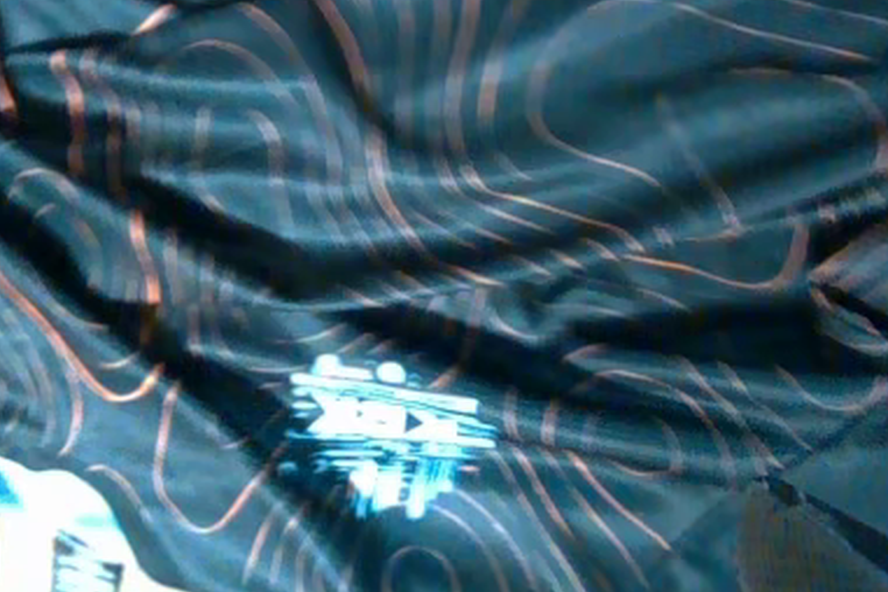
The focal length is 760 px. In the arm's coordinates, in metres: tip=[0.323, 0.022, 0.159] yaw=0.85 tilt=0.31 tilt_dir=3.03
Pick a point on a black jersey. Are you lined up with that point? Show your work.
Black jersey: pixel (413, 203)
Where the gripper would land: (449, 282)
Offset right in the image ≈ -0.012 m
Offset up in the image ≈ 0.026 m
Image right, in the arm's axes = (cos(yaw), sin(yaw)) = (cos(0.85), sin(0.85)) = (0.660, 0.751)
Image up, in the arm's axes = (-sin(yaw), cos(yaw)) = (-0.751, 0.660)
Move = offset right × image right + offset up × image up = -0.012 × (0.660, 0.751) + 0.026 × (-0.751, 0.660) = (-0.027, 0.008) m
New position = tip + move = (0.323, 0.022) + (-0.027, 0.008) = (0.296, 0.030) m
Length of the move = √((-0.027)² + 0.008²) = 0.028 m
Lined up (within 0.02 m)? 0.028 ≥ 0.02, so no
